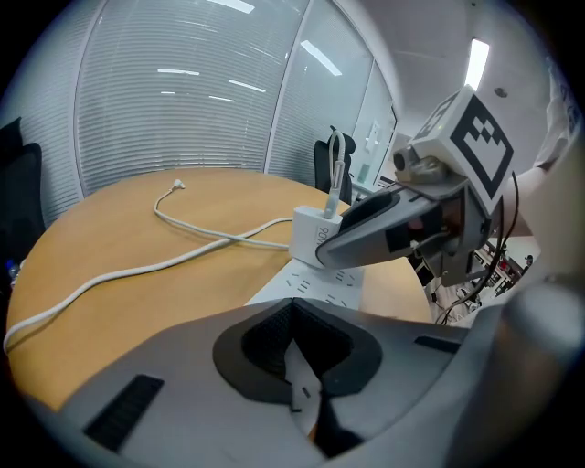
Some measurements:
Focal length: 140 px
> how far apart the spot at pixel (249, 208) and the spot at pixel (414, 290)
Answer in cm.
Best guess: 36 cm.
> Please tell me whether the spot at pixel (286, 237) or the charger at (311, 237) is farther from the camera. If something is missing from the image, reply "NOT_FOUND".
The spot at pixel (286, 237) is the more distant one.
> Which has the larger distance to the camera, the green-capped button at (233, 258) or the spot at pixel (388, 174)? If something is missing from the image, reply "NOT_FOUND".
NOT_FOUND
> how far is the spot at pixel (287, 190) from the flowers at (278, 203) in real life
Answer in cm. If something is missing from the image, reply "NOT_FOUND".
NOT_FOUND
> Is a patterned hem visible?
Nope.
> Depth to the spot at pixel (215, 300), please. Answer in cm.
That's 11 cm.
